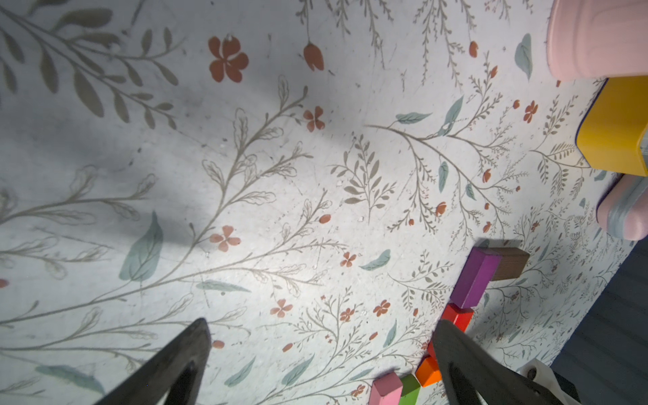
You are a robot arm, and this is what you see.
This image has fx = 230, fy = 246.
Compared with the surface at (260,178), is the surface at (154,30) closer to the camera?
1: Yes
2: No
1
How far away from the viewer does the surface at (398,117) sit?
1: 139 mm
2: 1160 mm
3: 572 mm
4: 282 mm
1
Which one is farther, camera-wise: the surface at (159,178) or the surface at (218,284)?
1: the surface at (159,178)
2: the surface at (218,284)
2
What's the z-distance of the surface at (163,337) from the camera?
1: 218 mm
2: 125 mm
2
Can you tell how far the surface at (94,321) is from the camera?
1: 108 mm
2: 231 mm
1
